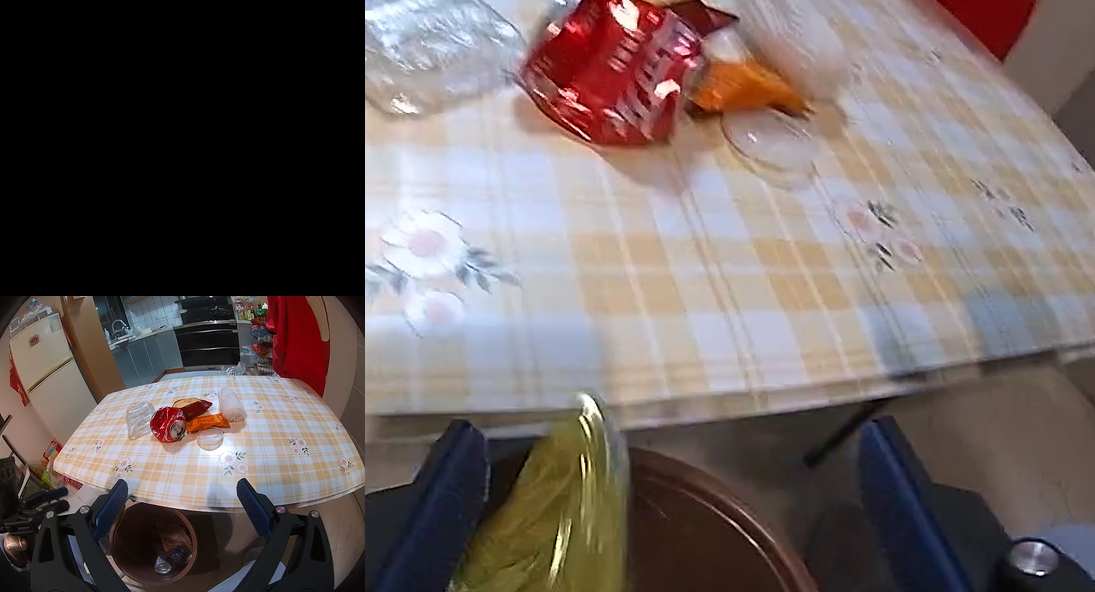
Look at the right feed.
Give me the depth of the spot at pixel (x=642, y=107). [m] About 0.351 meters from the camera.
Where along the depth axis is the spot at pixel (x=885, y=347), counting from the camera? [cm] 36.6 centimeters.
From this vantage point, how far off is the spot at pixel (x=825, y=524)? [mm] I'd estimate 868 millimeters.
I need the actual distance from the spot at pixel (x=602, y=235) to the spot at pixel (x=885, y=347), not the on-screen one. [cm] I get 16.7 centimeters.
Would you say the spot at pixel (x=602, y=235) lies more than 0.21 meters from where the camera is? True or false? true
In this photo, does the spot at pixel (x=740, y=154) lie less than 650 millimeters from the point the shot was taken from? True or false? true
